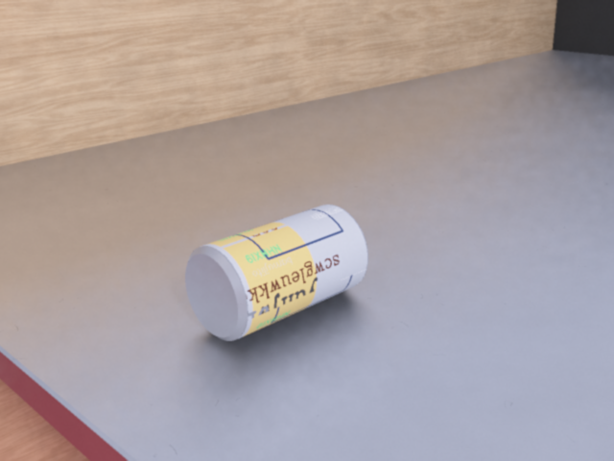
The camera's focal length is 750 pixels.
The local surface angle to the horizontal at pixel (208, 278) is 90 degrees.
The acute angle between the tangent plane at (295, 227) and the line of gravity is 76 degrees.
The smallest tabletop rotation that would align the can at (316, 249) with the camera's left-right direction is 43 degrees.
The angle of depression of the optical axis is 21 degrees.
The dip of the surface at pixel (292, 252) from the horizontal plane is 47 degrees.
